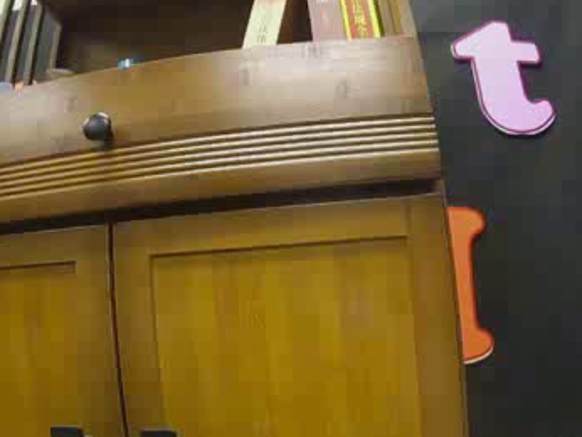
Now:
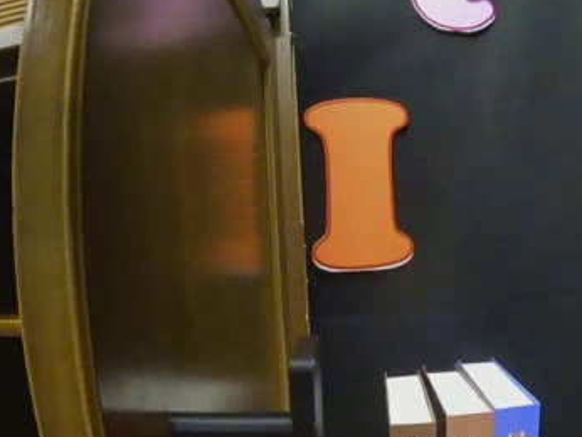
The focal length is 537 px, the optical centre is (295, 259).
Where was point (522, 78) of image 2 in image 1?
[581, 173]
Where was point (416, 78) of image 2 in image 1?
[489, 181]
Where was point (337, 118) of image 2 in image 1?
hidden
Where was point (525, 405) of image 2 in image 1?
out of view
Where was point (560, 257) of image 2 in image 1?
out of view
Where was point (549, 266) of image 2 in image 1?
out of view
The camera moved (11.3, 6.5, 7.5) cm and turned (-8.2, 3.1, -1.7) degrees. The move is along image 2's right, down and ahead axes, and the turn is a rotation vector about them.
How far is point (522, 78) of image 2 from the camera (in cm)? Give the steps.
Same point in image 1: (581, 173)
Lens distortion: too large to triangulate
Depth ≈ 84.6 cm
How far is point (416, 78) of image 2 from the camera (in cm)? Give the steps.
Same point in image 1: (489, 181)
Lens distortion: too large to triangulate
Depth ≈ 85.4 cm
